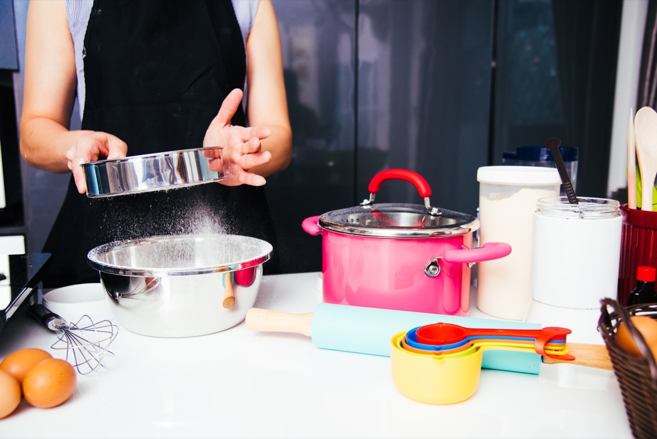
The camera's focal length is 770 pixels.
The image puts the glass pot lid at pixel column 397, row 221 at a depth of 1036 millimetres.
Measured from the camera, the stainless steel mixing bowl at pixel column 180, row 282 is 935 millimetres away.
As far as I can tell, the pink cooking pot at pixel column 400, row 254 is 978 millimetres from the camera.
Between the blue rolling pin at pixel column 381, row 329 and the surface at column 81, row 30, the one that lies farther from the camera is the surface at column 81, row 30.
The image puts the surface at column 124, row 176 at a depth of 921 millimetres.
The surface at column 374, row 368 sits 913 millimetres from the camera.
